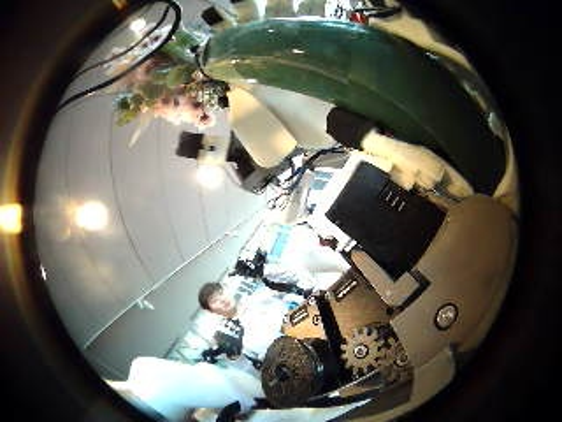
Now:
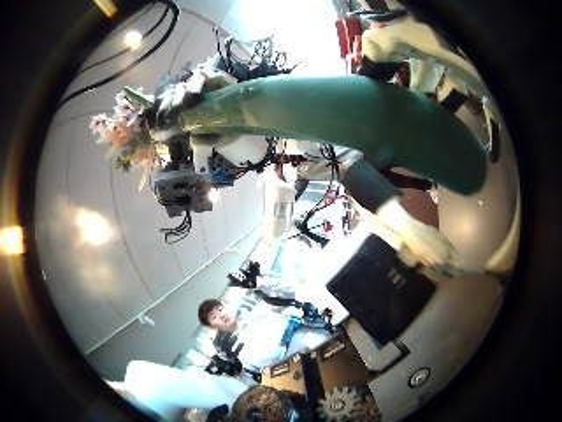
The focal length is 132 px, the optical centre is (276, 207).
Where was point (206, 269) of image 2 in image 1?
[206, 252]
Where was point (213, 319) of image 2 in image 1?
[213, 303]
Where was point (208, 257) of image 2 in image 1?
[208, 240]
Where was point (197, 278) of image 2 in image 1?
[197, 261]
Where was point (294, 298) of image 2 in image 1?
[295, 283]
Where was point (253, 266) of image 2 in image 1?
[259, 254]
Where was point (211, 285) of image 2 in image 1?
[211, 270]
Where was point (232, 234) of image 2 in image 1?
[233, 218]
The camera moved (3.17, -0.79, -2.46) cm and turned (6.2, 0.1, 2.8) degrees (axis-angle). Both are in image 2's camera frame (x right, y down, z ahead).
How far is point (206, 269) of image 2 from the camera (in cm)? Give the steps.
In image 1: (206, 252)
Lens distortion: too large to triangulate
Depth ≈ 204.5 cm
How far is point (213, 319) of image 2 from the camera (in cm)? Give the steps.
In image 1: (213, 303)
Lens distortion: too large to triangulate
Depth ≈ 59.0 cm
